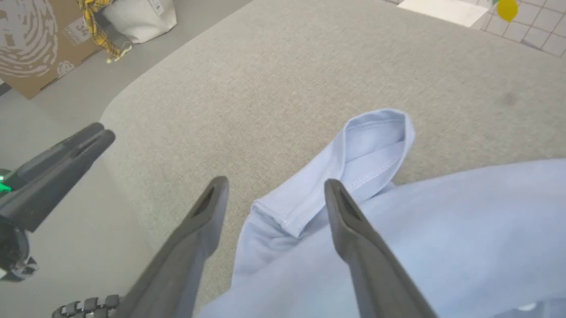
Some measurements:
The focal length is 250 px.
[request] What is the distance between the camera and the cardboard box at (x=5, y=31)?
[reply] 103.3 centimeters.
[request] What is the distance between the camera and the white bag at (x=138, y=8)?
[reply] 114.1 centimeters.
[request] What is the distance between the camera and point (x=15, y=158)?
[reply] 100.4 centimeters.
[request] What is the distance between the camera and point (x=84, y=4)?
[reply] 103.8 centimeters.
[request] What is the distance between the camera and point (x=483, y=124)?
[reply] 24.0 centimeters.
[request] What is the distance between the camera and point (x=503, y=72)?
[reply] 27.5 centimeters.
